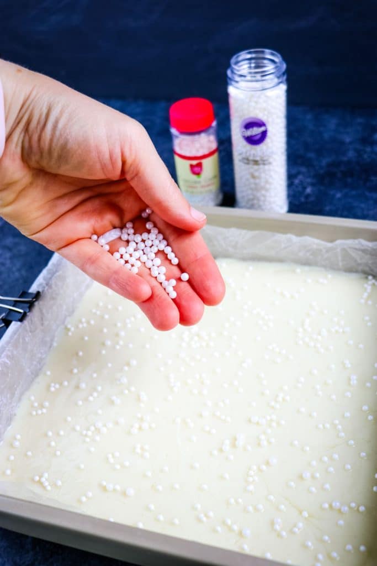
Q: Confirm or deny: the red plastic lid at (191, 115) is wider than 4.4 cm. (Y/N)
A: N
Q: Width of the sprinkle jar with red lid at (196, 150) please. (in cm)
A: Something like 3.3 cm.
Q: For my lab report, what is the width of the wilton sprinkle jar at (259, 128) in cm?
A: 4.1 cm wide.
Q: I wonder which is bigger, the wilton sprinkle jar at (259, 128) or the sprinkle jar with red lid at (196, 150).
A: The wilton sprinkle jar comes out bigger.
Q: Taking depth into account, what's the distance between the red plastic lid at (191, 115) and the wilton sprinkle jar at (259, 128) in cm?
A: It's about 5.1 cm.
